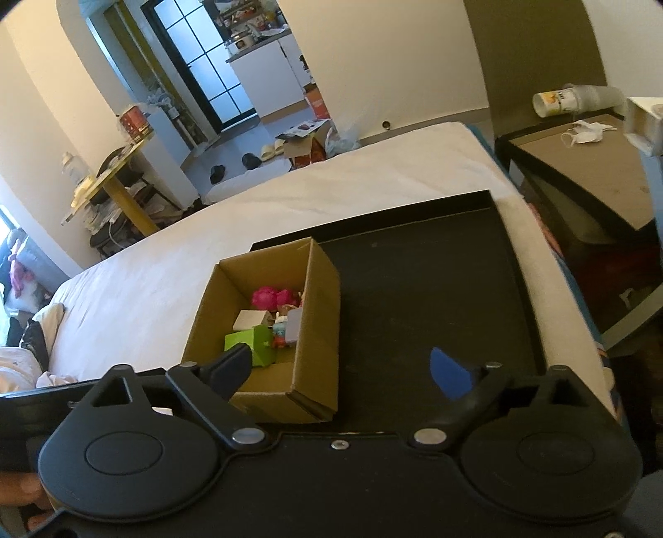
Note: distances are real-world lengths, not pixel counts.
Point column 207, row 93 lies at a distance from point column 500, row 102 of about 3.086 metres.
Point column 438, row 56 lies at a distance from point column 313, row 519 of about 1.617 metres.
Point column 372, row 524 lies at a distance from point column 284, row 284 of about 0.377 metres.
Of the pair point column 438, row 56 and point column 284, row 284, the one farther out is point column 438, row 56.
